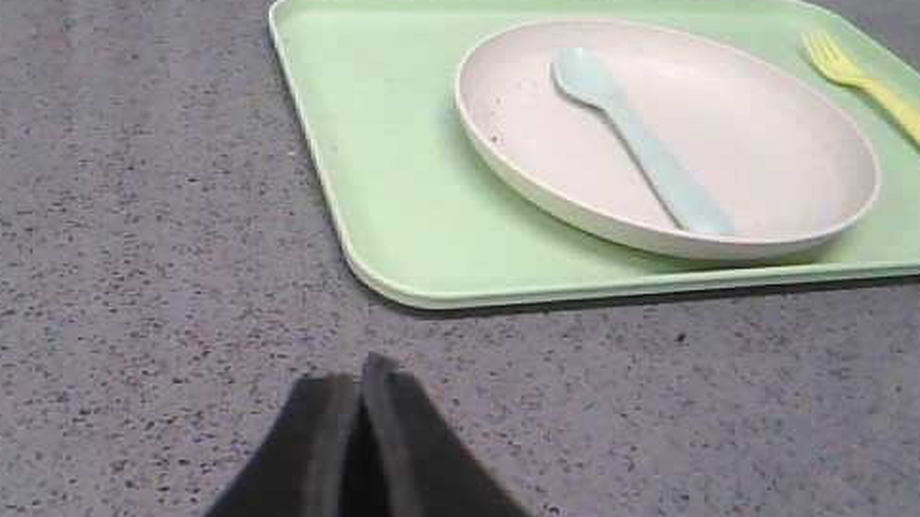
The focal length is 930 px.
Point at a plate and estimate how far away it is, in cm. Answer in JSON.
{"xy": [787, 165], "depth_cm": 46.2}
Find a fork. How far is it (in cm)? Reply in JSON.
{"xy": [825, 52], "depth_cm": 58.2}
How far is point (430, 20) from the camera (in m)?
0.56
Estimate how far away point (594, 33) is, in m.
0.52
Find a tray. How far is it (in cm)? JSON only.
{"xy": [432, 227], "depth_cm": 40.2}
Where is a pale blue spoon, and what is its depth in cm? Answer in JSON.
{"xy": [579, 71], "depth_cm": 50.4}
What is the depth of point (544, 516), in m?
0.30
